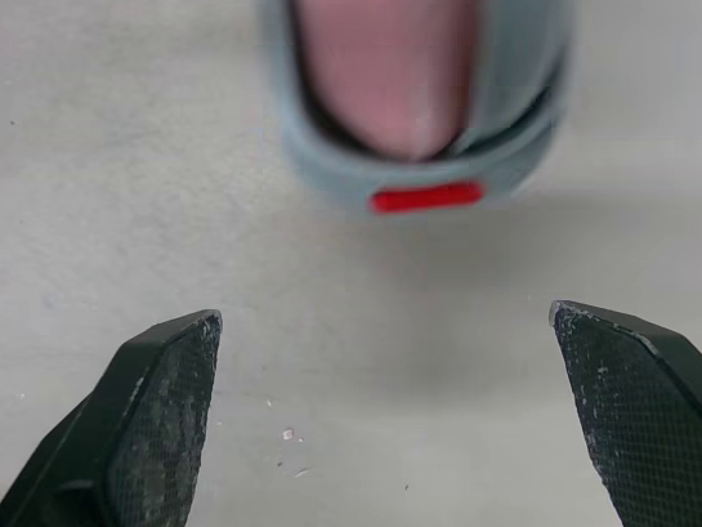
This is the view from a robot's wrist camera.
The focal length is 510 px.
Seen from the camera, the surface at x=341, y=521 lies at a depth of 6.5in.
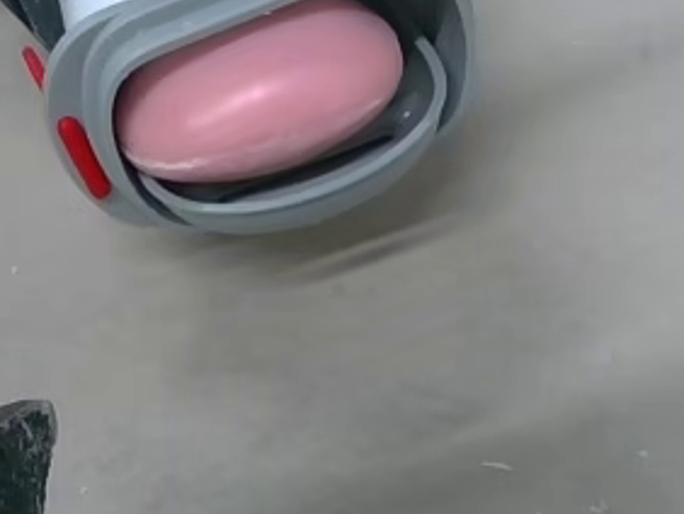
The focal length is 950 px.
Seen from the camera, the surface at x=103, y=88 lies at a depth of 5.9in.
